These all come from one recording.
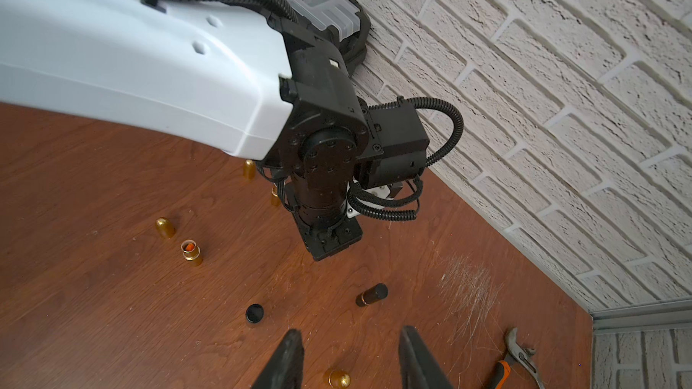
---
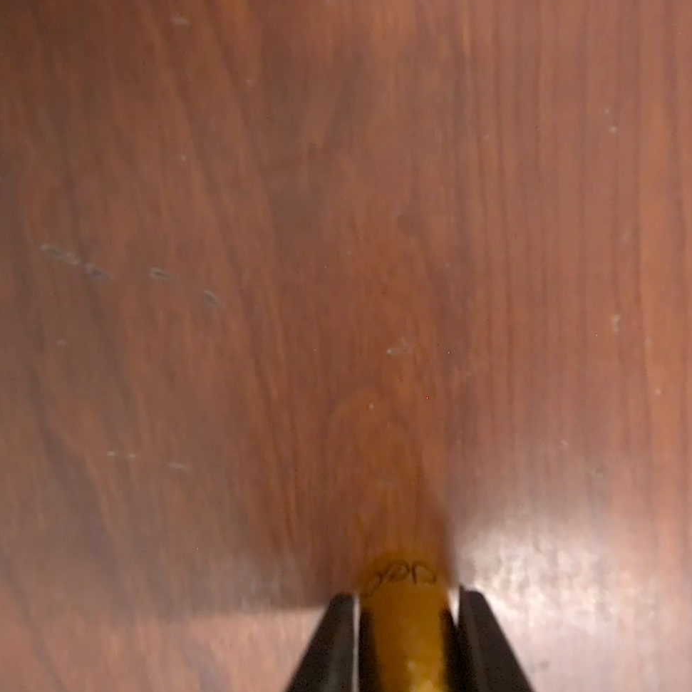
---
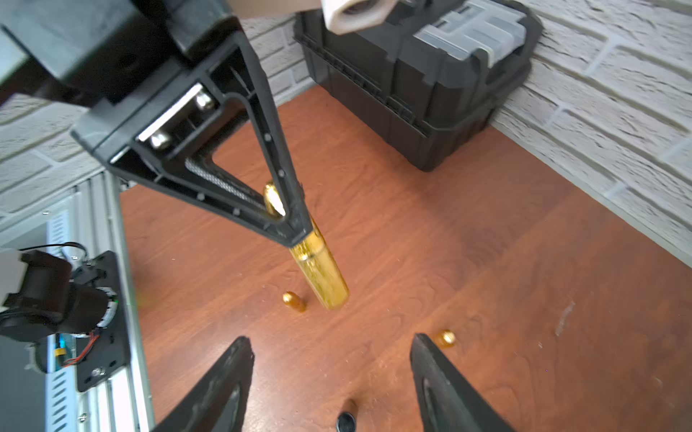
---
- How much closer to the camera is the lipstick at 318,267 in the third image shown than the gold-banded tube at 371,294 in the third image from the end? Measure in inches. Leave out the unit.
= 9
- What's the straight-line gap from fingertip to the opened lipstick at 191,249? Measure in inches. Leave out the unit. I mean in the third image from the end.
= 12
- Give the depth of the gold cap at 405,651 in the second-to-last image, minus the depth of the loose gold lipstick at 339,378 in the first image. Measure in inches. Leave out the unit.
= -9
